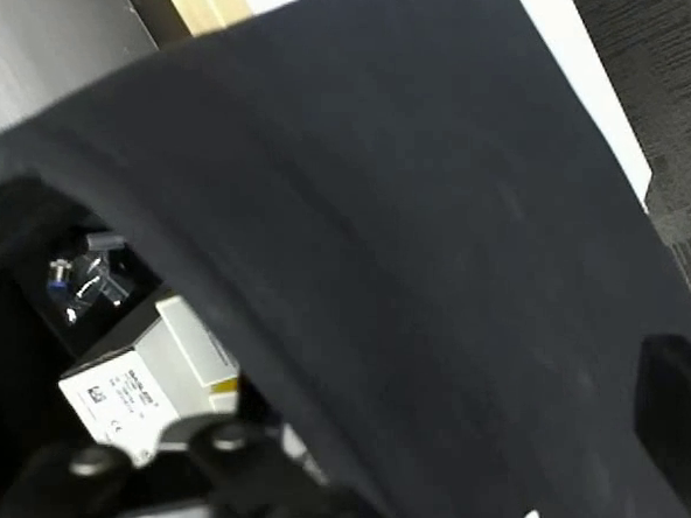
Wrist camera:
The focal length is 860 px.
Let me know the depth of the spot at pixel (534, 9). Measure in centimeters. The depth is 102.7 centimeters.
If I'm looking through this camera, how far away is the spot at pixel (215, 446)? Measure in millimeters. Somewhere near 116 millimeters.
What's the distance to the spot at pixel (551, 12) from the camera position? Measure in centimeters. It's 108.0 centimeters away.
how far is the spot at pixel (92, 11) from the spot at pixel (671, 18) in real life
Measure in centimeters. 99.4 centimeters
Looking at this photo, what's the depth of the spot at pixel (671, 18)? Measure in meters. Estimated at 1.257 meters.
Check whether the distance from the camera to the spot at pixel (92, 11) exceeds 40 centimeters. Yes
